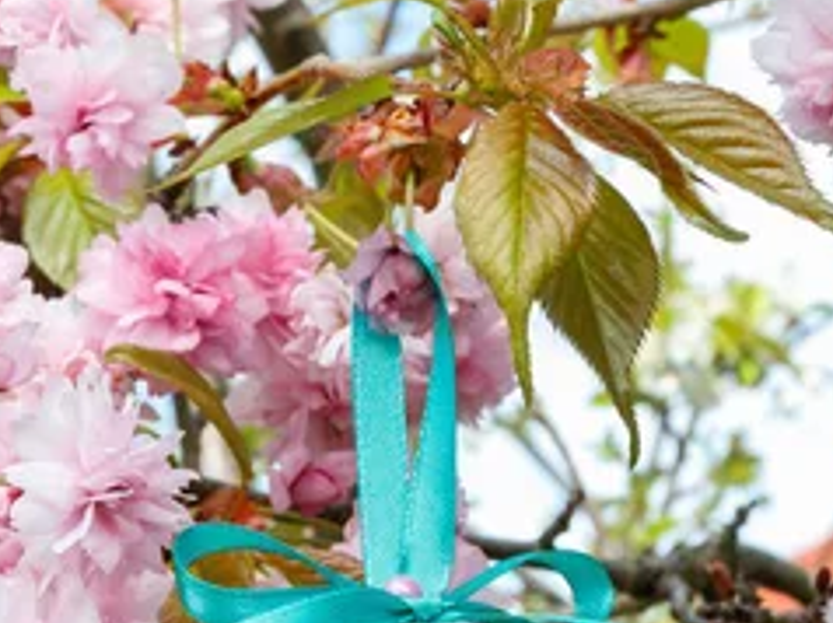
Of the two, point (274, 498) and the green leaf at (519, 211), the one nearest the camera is the green leaf at (519, 211).
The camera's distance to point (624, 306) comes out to 22.6 inches.
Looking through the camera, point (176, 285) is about 23.7 inches away.
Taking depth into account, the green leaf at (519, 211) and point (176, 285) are 3.4 inches apart.
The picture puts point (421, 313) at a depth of 22.6 inches.
